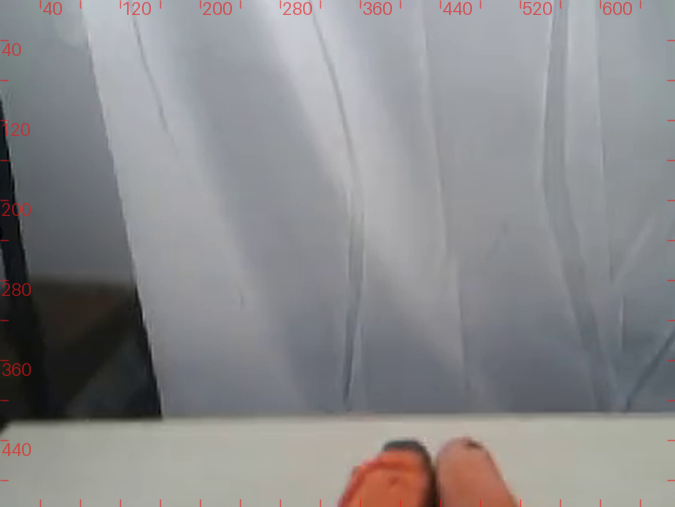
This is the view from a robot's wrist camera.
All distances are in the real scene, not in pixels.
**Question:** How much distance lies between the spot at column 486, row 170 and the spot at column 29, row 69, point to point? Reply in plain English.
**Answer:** Somewhere around 50.8 centimetres.

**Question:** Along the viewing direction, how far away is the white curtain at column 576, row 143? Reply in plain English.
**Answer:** Roughly 78.0 centimetres.

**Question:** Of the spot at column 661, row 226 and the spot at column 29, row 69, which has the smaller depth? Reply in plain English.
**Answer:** The spot at column 661, row 226.

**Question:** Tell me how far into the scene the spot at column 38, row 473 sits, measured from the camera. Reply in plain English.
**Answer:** Depth: 73.0 centimetres.

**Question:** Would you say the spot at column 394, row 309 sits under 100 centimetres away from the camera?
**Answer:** Yes.

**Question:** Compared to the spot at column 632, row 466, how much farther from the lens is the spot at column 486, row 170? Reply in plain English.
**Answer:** About 15.2 centimetres further away.

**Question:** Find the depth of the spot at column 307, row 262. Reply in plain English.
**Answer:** Approximately 85.0 centimetres.

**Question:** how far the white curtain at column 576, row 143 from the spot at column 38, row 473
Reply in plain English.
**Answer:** Around 52.5 centimetres.

